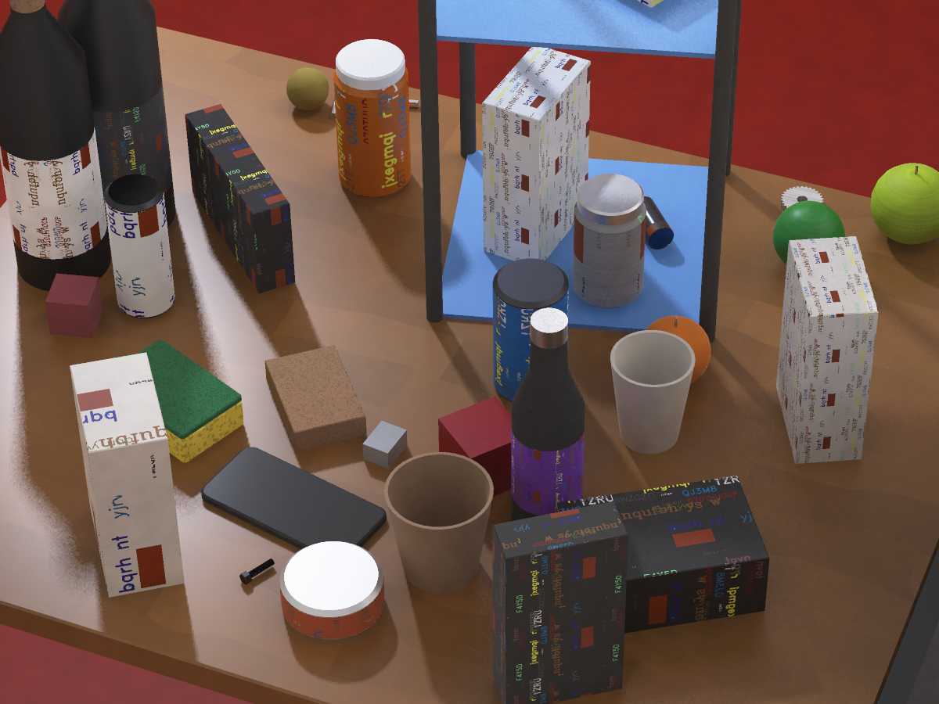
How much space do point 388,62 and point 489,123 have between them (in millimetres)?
149

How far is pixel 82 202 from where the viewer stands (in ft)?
8.31

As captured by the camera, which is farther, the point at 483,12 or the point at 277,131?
the point at 277,131

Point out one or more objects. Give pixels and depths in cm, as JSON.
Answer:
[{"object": "cup", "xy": [439, 519], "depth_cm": 233.2}]

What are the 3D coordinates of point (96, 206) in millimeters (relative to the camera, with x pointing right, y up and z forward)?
(-343, 133, 2555)

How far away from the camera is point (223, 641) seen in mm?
2266

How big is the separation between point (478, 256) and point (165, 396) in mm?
354

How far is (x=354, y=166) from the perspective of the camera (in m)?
2.66

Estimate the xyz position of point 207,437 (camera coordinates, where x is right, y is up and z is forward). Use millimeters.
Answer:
(-228, -75, 2422)

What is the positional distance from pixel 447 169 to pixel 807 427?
1.707 ft

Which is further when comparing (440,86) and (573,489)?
(440,86)

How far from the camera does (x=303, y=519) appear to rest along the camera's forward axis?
7.730 feet

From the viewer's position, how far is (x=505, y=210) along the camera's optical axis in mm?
2571

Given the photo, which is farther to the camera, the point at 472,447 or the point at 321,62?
the point at 321,62

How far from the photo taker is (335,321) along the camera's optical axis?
255.5 cm

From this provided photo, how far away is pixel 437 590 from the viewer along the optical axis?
229.8cm

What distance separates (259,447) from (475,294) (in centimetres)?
27.2

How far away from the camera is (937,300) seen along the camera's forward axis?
2568mm
